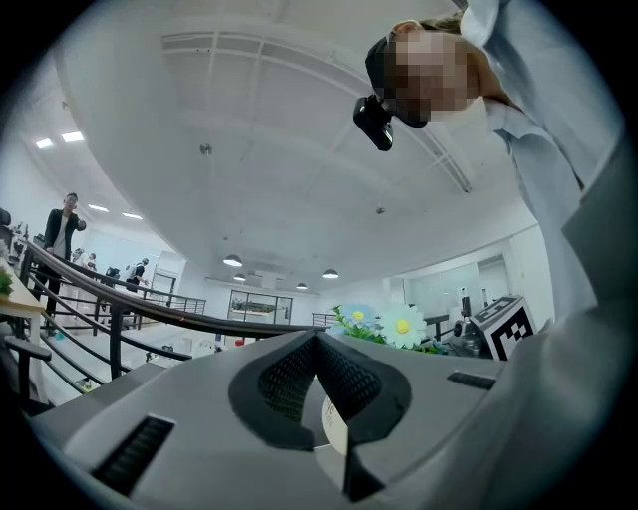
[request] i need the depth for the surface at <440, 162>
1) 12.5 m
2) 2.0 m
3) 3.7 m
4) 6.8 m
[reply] 2
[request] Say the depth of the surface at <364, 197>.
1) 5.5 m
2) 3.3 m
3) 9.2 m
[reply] 2
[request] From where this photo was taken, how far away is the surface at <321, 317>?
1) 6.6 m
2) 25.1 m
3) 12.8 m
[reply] 1
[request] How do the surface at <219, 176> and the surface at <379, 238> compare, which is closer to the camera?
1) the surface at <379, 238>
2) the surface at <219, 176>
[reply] 2
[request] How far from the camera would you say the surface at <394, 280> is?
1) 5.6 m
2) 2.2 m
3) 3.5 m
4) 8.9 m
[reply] 1
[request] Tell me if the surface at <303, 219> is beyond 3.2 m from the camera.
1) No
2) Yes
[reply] 2
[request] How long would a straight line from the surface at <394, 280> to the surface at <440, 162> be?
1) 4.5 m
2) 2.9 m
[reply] 1
